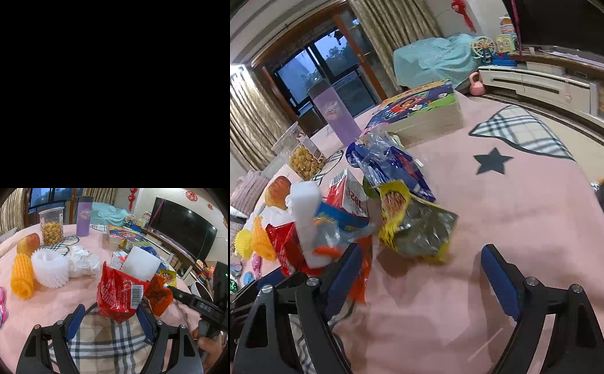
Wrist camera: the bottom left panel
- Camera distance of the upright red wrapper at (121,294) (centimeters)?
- The z-distance from the camera to the upright red wrapper at (121,294) is 10.5 cm.
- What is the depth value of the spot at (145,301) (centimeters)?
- In this image, the depth of the spot at (145,301) is roughly 16.5 cm.
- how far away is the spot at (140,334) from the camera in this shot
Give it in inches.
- In camera coordinates, the spot at (140,334) has a depth of 4.7 in.
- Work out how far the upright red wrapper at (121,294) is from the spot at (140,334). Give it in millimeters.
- The actual distance between the upright red wrapper at (121,294) and the spot at (140,334) is close to 79 mm.
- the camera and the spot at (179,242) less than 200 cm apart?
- Yes
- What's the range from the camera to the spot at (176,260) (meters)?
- The depth of the spot at (176,260) is 1.021 m.
